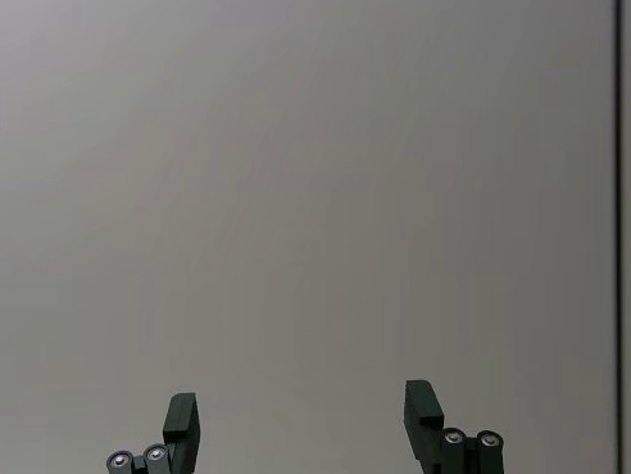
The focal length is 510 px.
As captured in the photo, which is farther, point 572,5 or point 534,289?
point 534,289

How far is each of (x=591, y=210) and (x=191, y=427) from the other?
25.9 centimetres

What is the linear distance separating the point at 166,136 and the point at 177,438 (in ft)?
0.97

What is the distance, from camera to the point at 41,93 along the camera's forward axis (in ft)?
1.42

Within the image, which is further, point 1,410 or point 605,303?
point 1,410

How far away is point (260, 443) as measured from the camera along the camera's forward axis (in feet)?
1.38

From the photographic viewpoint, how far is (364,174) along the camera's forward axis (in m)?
0.34

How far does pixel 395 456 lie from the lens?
1.235 ft

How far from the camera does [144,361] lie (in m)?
0.45

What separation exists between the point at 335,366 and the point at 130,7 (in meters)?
0.32

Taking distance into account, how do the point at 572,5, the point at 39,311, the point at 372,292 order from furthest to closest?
1. the point at 39,311
2. the point at 372,292
3. the point at 572,5

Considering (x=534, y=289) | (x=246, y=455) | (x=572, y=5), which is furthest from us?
(x=246, y=455)

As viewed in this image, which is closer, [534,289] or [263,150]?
[534,289]

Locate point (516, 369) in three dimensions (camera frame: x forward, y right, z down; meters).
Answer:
(0.332, 0.131, 0.086)

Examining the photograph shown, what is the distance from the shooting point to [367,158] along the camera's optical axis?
34.2cm

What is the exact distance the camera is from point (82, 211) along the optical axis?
0.44 metres

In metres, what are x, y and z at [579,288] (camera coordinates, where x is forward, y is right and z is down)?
(0.310, 0.159, 0.031)

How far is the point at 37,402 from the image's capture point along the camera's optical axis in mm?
516

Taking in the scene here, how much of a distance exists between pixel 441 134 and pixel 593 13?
0.10 meters

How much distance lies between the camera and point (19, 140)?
0.45 metres

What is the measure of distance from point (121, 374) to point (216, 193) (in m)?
0.21

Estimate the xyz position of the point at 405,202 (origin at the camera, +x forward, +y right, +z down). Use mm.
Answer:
(338, 59, -23)

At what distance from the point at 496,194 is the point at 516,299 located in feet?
0.22
